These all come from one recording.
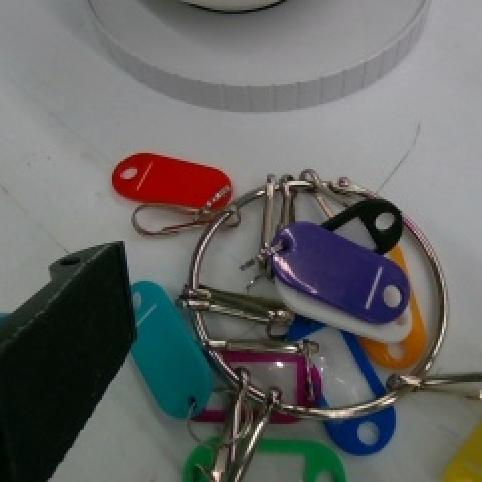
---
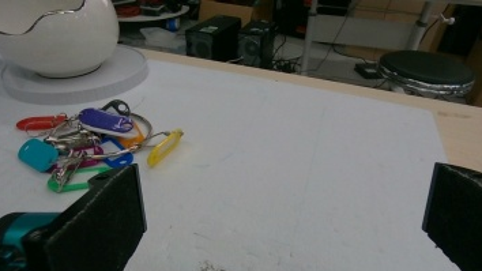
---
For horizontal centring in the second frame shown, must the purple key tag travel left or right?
Right.
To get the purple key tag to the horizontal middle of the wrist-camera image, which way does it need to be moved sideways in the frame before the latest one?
Left.
